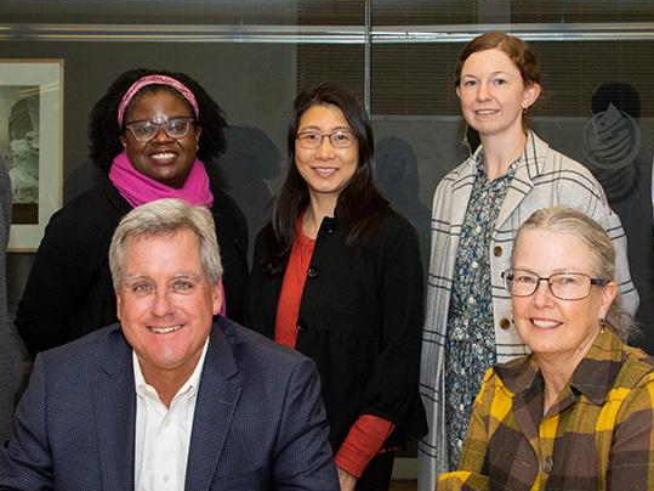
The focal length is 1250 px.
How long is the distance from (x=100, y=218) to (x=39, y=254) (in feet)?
0.71

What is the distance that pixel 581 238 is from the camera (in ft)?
7.74

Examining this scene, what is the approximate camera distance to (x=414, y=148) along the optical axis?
4.92 meters

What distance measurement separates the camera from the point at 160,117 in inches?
142

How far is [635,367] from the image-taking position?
2274 mm

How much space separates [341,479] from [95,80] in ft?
7.85

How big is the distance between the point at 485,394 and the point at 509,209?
102cm

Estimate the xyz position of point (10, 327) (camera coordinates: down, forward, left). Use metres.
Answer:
(0.23, 3.53, 0.89)

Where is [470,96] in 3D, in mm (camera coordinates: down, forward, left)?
(-407, 3449, -393)

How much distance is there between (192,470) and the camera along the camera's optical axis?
236cm

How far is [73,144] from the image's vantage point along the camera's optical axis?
4967 millimetres

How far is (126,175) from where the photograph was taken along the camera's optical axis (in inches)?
142

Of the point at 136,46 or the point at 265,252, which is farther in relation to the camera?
the point at 136,46

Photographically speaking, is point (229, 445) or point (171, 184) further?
point (171, 184)

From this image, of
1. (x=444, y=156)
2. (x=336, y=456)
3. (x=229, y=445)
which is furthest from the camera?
(x=444, y=156)

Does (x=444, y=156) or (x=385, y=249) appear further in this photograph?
(x=444, y=156)

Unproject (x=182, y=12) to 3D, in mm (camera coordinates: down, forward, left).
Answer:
(-920, 5032, 572)

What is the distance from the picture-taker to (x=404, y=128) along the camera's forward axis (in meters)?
4.92

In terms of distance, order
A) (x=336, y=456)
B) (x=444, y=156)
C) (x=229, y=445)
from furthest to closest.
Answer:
(x=444, y=156) → (x=336, y=456) → (x=229, y=445)

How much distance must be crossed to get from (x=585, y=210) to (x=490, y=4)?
1842 mm

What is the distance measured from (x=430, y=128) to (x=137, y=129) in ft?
5.30

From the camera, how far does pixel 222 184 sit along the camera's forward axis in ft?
16.0

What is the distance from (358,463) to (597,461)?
111 centimetres
